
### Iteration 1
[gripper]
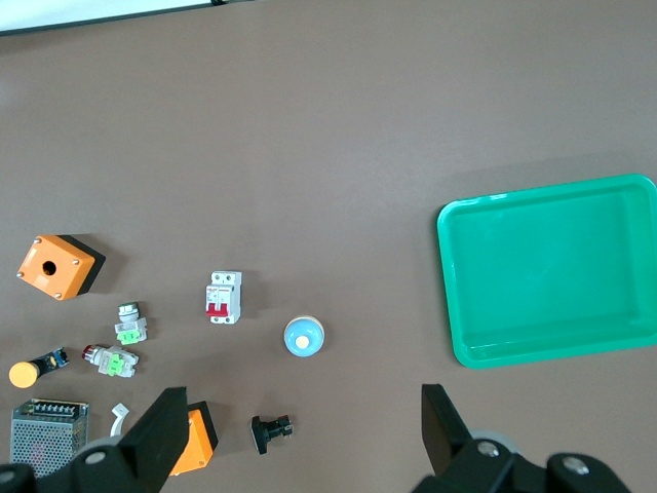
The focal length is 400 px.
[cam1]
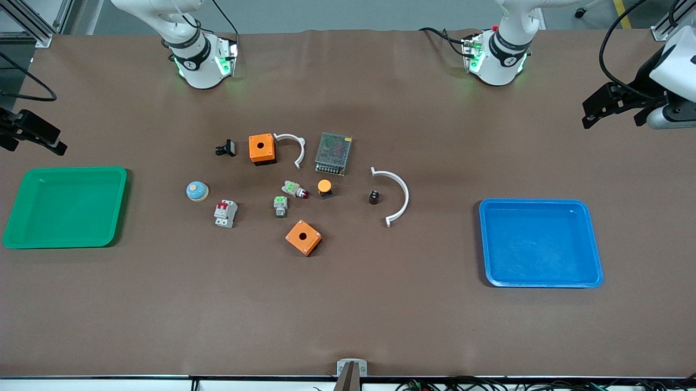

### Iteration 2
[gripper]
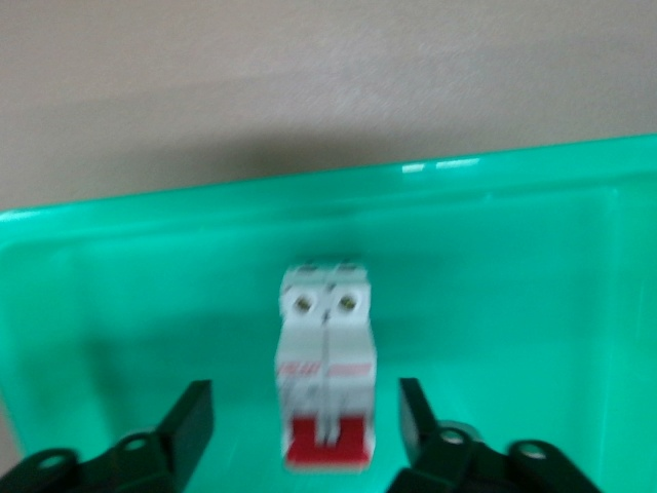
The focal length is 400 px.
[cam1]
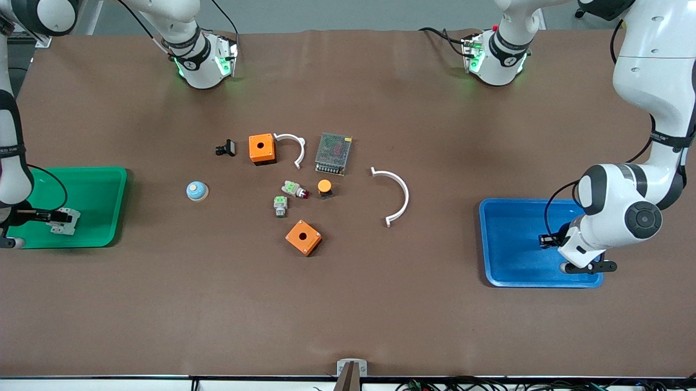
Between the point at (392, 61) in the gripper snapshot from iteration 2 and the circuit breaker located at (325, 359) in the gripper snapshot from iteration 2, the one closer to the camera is the circuit breaker located at (325, 359) in the gripper snapshot from iteration 2.
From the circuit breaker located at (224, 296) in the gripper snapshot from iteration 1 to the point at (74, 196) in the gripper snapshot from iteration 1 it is 0.31m.
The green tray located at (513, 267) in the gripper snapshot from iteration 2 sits 0.20m from the camera.
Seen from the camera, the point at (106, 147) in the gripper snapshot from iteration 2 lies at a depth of 0.19m.
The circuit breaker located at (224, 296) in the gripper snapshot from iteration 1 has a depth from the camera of 0.58m.
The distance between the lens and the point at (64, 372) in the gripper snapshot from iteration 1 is 0.66m.
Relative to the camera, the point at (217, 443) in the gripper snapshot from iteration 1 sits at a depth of 0.65m.
